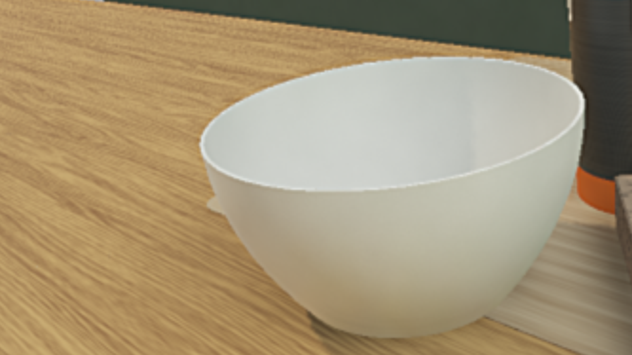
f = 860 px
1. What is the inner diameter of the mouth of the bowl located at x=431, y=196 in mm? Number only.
132
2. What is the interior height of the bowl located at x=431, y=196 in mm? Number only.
66
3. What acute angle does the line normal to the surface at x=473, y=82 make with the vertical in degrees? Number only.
83
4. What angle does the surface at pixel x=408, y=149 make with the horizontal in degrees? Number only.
66
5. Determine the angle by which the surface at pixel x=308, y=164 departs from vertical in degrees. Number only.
22
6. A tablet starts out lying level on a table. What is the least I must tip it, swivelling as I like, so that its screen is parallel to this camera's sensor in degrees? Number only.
67
